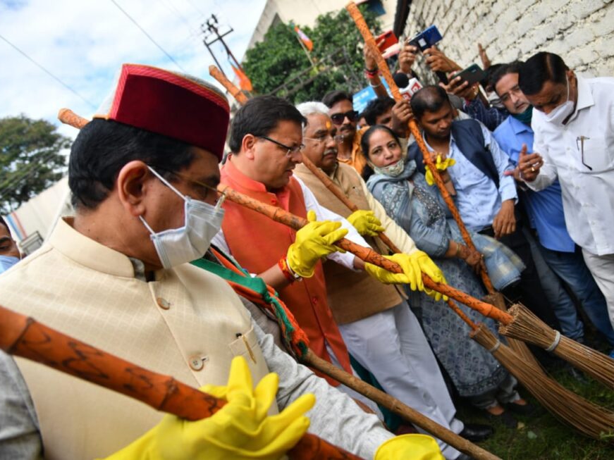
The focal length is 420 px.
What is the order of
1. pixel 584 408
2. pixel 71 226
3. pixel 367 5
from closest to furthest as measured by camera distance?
1. pixel 71 226
2. pixel 584 408
3. pixel 367 5

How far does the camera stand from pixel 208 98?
148 centimetres

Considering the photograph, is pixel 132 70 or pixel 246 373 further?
pixel 132 70

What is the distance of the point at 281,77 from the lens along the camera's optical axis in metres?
21.5

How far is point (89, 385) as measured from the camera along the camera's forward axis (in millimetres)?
1024

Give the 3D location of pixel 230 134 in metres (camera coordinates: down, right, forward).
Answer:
(-0.67, -0.53, 3.00)

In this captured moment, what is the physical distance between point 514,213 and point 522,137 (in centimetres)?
74

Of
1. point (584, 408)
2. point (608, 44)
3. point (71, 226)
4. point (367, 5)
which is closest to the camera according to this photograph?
point (71, 226)

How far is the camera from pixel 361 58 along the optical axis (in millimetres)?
18971

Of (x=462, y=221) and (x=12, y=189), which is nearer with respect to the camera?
(x=462, y=221)

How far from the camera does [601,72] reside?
3.35m

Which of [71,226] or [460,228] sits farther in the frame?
[460,228]

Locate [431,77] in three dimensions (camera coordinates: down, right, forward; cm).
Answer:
(-370, 302, 1016)

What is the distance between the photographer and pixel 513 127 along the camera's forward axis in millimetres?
3839

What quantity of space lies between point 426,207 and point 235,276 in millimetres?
2135

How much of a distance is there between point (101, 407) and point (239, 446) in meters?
0.35

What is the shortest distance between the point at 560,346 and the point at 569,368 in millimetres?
1539

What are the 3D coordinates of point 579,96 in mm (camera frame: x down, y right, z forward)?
(-922, 1883, 2870)

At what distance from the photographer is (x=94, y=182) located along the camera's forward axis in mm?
1269

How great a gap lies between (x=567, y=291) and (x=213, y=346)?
408 centimetres

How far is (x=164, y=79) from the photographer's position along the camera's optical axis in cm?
138

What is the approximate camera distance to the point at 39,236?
2302 centimetres

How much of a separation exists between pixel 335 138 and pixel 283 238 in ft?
7.41
